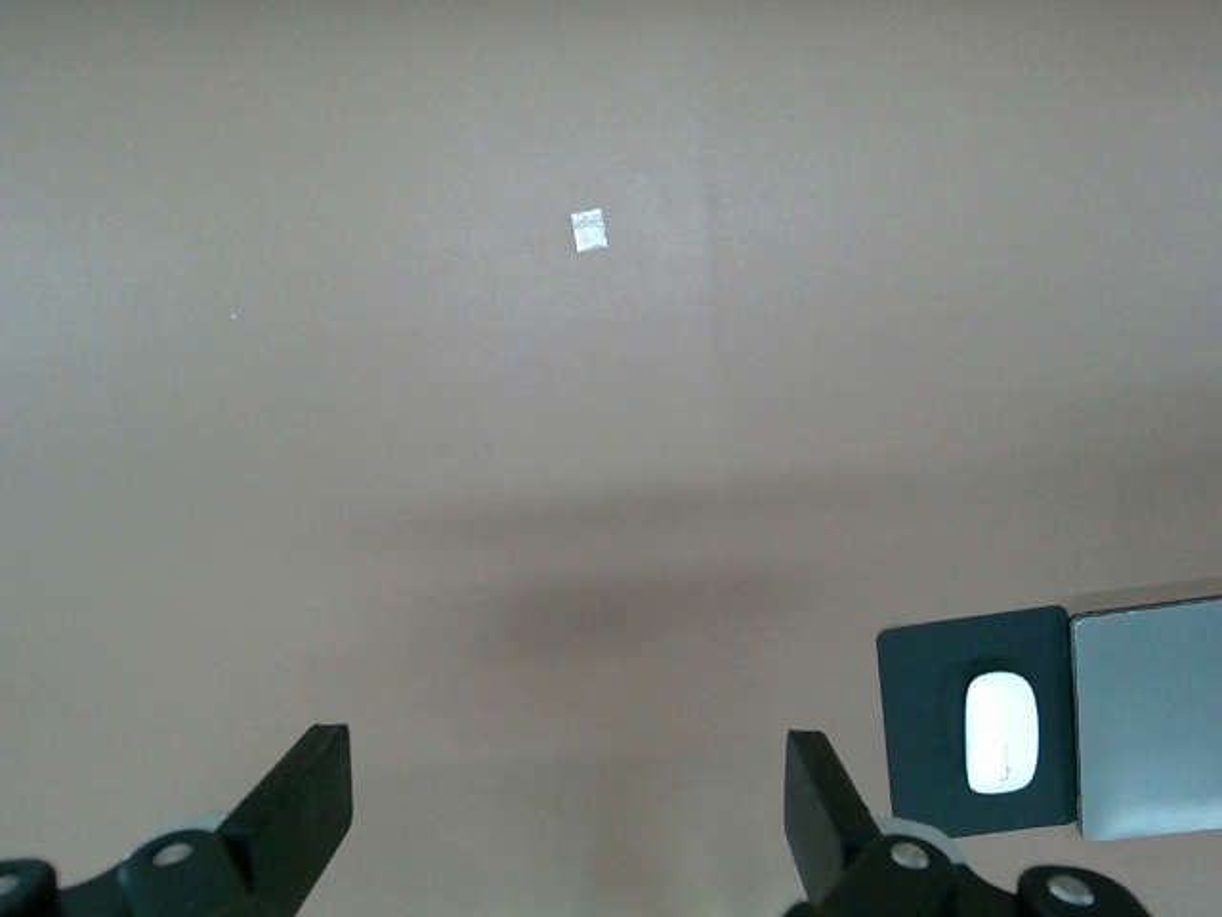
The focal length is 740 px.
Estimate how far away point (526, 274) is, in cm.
58.3
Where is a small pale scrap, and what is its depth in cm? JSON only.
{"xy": [587, 224], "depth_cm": 57.6}
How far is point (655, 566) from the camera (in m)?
0.62
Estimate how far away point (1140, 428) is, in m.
0.59
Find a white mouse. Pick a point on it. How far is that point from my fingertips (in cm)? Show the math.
Where the fingertips would meet: pixel (570, 746), depth ≈ 16.4 cm
White mouse: pixel (999, 707), depth ≈ 62.3 cm
Ahead = object depth − fingertip depth = 62.3 − 16.4 = 45.9 cm
Right of the fingertips ≈ 33.5 cm
Down from the fingertips ≈ 14.2 cm
Total distance = √(ahead² + right² + down²) = √(45.9² + 33.5² + 14.2²) = 58.6 cm
